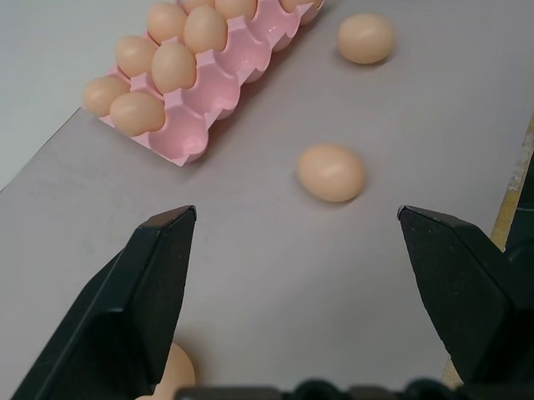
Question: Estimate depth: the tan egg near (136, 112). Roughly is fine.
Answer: 26 centimetres

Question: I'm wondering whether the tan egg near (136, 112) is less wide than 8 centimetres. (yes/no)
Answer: yes

